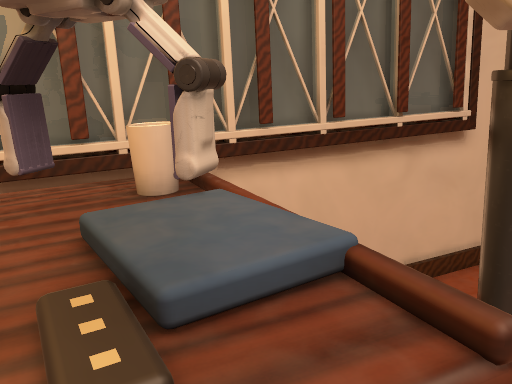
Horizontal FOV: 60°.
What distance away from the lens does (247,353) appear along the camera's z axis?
23.6 centimetres

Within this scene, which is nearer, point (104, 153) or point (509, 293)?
point (509, 293)

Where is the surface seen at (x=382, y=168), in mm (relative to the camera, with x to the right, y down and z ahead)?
(543, -101, 1911)

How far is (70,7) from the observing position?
0.199m

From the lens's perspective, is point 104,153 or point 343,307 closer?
point 343,307

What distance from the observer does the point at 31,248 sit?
1.370 ft

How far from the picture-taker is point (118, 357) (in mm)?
206

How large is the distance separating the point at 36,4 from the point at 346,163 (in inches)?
66.57

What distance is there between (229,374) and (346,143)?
1.565 meters

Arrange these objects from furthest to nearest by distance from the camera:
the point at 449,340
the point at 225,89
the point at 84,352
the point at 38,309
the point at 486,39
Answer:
the point at 486,39, the point at 225,89, the point at 38,309, the point at 449,340, the point at 84,352

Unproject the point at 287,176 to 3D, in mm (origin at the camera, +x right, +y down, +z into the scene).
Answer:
(122, -60, 1724)

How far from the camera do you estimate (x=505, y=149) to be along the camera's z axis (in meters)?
0.677

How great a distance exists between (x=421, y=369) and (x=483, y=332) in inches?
1.45

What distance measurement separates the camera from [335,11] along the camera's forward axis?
1556mm

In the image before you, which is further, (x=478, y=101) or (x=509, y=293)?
(x=478, y=101)

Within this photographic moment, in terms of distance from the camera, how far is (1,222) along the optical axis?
51.1 centimetres

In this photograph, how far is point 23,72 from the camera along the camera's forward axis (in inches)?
9.47

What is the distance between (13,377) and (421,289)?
22.5 cm

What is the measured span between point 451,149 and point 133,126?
1825mm

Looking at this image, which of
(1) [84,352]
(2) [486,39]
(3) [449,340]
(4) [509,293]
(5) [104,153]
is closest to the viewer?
(1) [84,352]

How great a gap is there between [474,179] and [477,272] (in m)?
0.451

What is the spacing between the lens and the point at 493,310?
0.748ft

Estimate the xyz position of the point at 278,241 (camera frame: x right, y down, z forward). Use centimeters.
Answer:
(1.6, 3.6, 32.1)
